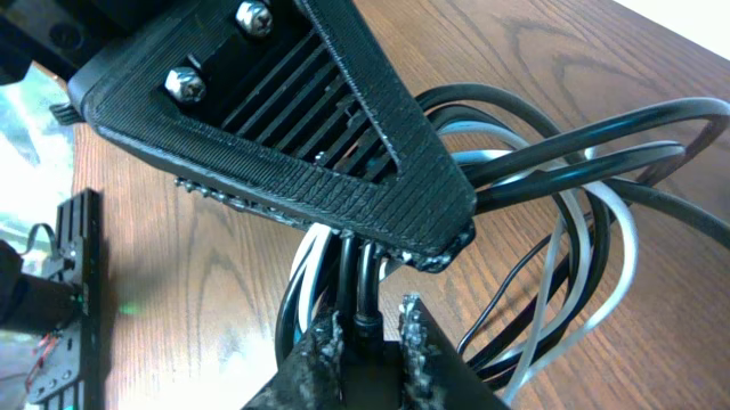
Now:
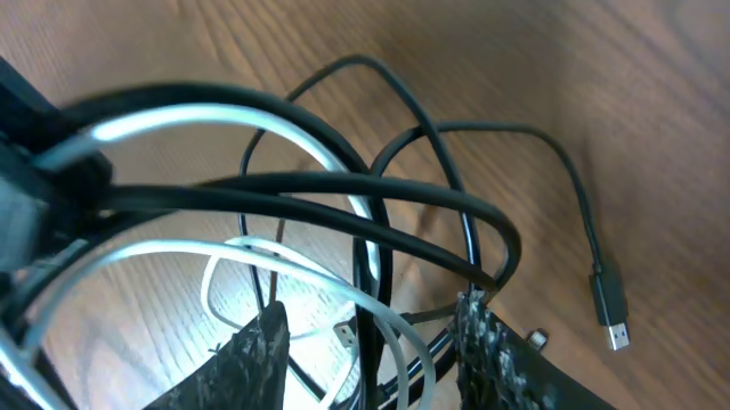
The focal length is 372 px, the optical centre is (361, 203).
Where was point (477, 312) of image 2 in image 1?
on the gripper
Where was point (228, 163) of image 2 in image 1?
hidden
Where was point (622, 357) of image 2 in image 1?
out of view
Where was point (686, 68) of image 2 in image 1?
out of view
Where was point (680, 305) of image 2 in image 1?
out of view
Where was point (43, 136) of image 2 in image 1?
moved
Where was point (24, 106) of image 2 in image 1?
moved
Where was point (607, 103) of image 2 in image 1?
[670, 263]
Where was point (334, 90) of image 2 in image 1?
hidden
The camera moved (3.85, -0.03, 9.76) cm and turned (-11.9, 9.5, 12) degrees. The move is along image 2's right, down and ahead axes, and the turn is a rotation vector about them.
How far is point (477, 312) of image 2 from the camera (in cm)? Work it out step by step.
In image 1: it moves with the camera, so can't triangulate
Depth by eye ≈ 8.3 cm
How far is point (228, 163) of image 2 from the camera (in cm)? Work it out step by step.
In image 1: hidden, so can't triangulate
Depth by eye ≈ 29.0 cm
